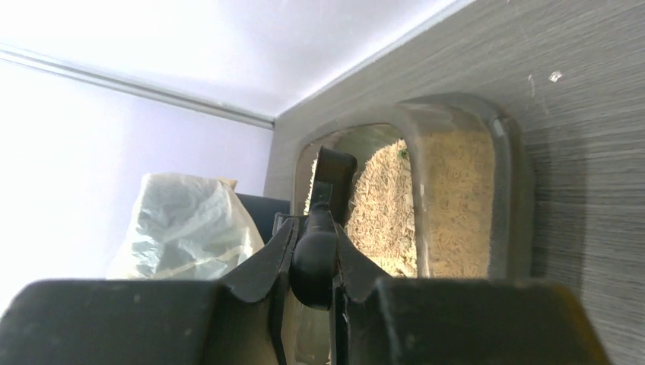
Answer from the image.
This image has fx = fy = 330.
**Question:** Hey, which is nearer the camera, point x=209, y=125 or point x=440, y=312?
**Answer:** I'd say point x=440, y=312.

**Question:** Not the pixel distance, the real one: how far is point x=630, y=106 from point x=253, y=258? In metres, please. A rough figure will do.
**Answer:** ~0.24 metres

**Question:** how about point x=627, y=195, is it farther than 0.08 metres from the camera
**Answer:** yes

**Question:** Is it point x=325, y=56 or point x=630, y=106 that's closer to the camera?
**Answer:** Point x=630, y=106, it seems.

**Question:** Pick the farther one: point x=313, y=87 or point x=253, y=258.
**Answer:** Point x=313, y=87 is further away.

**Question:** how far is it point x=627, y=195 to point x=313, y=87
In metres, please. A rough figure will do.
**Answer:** They're about 0.55 metres apart.

